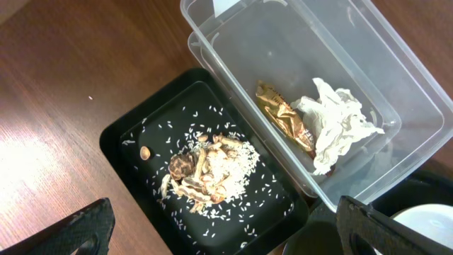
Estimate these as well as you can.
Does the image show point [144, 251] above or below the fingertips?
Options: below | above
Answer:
below
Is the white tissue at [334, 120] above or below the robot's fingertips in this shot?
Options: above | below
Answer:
above
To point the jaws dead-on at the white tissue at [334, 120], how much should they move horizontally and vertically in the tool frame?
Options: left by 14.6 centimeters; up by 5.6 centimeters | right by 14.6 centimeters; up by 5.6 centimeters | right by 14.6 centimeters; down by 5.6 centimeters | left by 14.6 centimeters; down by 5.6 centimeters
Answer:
right by 14.6 centimeters; down by 5.6 centimeters
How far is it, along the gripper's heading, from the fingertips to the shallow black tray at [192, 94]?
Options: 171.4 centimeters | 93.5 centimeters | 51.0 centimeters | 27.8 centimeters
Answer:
27.8 centimeters
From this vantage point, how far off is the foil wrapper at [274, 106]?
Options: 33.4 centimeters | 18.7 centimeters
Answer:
33.4 centimeters
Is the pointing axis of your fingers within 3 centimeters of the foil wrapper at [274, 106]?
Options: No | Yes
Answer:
No
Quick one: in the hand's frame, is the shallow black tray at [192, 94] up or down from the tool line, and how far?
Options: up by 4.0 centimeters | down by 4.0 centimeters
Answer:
down by 4.0 centimeters
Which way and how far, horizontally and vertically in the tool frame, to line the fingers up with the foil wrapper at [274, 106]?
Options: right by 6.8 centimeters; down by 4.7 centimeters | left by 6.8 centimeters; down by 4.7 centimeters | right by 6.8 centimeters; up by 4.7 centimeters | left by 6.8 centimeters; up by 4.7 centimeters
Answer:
right by 6.8 centimeters; down by 4.7 centimeters
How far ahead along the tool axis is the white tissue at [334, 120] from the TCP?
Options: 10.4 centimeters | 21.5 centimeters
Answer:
21.5 centimeters
